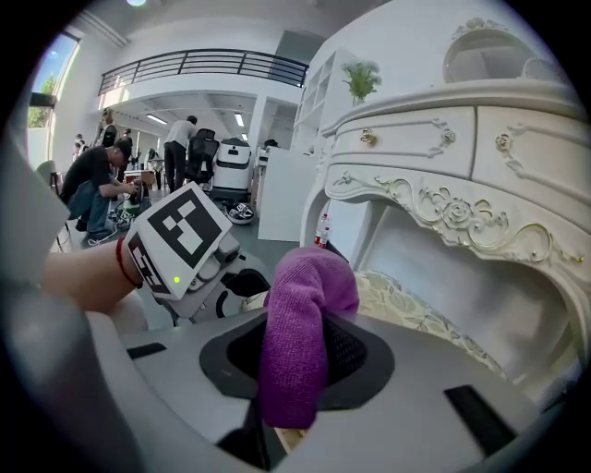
Looking at the surface at (268,248) and the cloth at (305,313), what sits nearer the lens is the cloth at (305,313).
From the viewpoint of this photo, the surface at (259,112) is 2447 mm away.
In camera coordinates, the surface at (202,228) has a depth of 111 mm.
Between the surface at (301,309) and the surface at (298,176), the one closer to the camera is the surface at (301,309).
Relative to the camera, the surface at (248,212) sits at a depth of 1459 mm.
Measured from the camera, the surface at (320,264) is 104 mm away.
